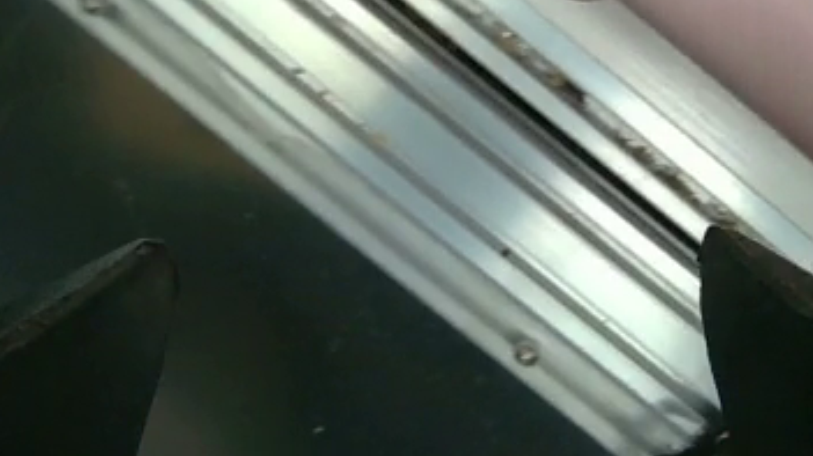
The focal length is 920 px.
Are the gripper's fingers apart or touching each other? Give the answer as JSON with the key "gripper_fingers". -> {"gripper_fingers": "apart"}
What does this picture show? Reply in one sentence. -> A shiny, grooved metal strip with screws in it runs diagonally across the view over a dark surface, with two dark gripper fingers at the lower left and right.
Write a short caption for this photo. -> Grooved metal strip between gripper fingers
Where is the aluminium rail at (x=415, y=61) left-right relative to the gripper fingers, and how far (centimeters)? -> 1.4 cm left
